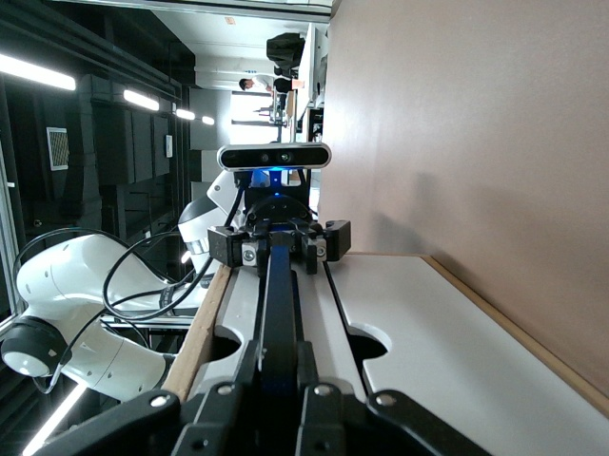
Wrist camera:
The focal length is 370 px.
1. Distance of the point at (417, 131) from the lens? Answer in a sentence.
The point at (417, 131) lies at roughly 426 millimeters from the camera.
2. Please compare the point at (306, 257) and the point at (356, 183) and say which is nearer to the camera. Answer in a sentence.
Comparing the point at (306, 257) with the point at (356, 183), the nearer to the camera is the point at (306, 257).
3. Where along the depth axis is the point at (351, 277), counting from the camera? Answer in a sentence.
The picture puts the point at (351, 277) at a depth of 278 millimeters.
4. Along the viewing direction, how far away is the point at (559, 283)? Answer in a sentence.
The camera is separated from the point at (559, 283) by 209 millimeters.
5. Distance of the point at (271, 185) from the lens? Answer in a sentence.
The point at (271, 185) sits 342 millimeters from the camera.
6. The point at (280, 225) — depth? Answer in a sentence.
The point at (280, 225) appears at a camera distance of 296 millimeters.
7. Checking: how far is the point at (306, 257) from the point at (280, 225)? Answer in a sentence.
A string stretched from the point at (306, 257) to the point at (280, 225) would measure 43 millimeters.
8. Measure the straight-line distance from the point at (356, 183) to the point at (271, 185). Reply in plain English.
Straight-line distance, the point at (356, 183) to the point at (271, 185): 443 millimeters.
